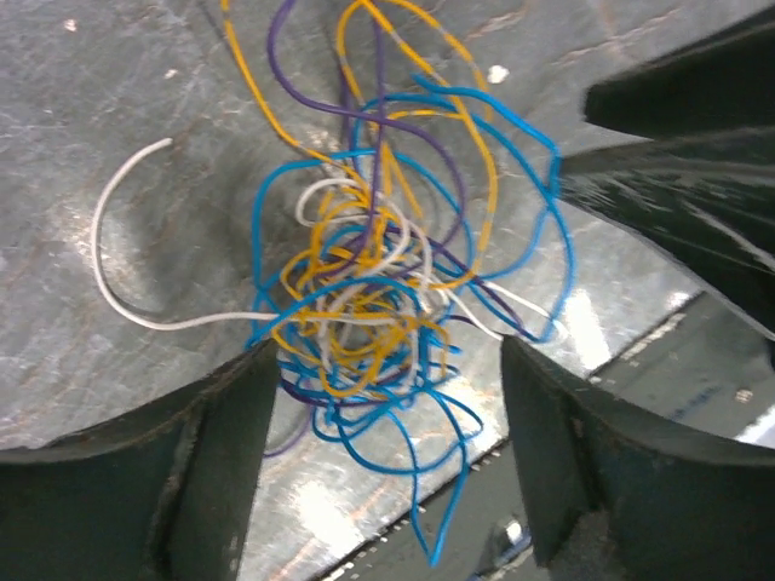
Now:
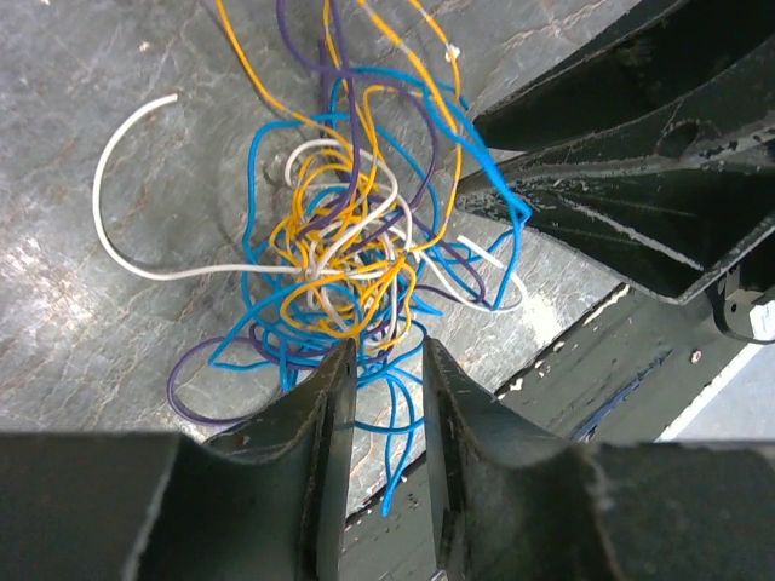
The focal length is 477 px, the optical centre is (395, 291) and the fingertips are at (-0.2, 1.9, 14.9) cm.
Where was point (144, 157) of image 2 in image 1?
[168, 188]
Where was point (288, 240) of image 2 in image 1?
[304, 280]
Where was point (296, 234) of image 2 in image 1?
[312, 274]
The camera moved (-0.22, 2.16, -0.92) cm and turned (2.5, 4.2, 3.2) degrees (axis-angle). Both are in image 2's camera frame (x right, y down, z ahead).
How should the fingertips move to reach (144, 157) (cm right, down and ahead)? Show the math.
Same point in image 1: (168, 188)
Lens distortion: small
Corrected for the turn = (168, 188) rotated by (-2.5, -4.2, -3.2) degrees = (120, 220)
Parallax in y = 220 - 157 = 63 px
Pixels from centre = 220 - 291 = -71 px
Depth = (focal length * move down - pixels from centre * move ahead) / parallax = (477 * 2.16 - (-71) * (-0.92)) / 63 = (1030.32 - 65.32) / 63 = 965 / 63 = 15.3 cm
Right of the camera = (x - centre x) * depth / focal length = (144 - 395) * 15.3 / 477 = -8.1 cm
Down from the camera = (y - centre y) * depth / focal length = (157 - 291) * 15.3 / 477 = -4.3 cm
Offset = (right, down, depth) - fingertips = (-8.1, -4.3, 15.3) - (-0.2, 1.9, 14.9) = (-7.9, -6.2, 0.4) cm
Between the fingers? no
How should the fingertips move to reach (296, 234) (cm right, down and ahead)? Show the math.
Same point in image 1: (312, 274)
Lens distortion: small
Corrected for the turn = (312, 274) rotated by (-2.5, -4.2, -3.2) degrees = (275, 300)
Parallax in y = 300 - 234 = 66 px
Pixels from centre = 300 - 291 = 9 px
Depth = (focal length * move down - pixels from centre * move ahead) / parallax = (477 * 2.16 - 9 * (-0.92)) / 66 = (1030.32 - (-8.28)) / 66 = 1038.6 / 66 = 15.7 cm
Right of the camera = (x - centre x) * depth / focal length = (296 - 395) * 15.7 / 477 = -3.3 cm
Down from the camera = (y - centre y) * depth / focal length = (234 - 291) * 15.7 / 477 = -1.9 cm
Offset = (right, down, depth) - fingertips = (-3.3, -1.9, 15.7) - (-0.2, 1.9, 14.9) = (-3.1, -3.8, 0.8) cm
Between the fingers? no
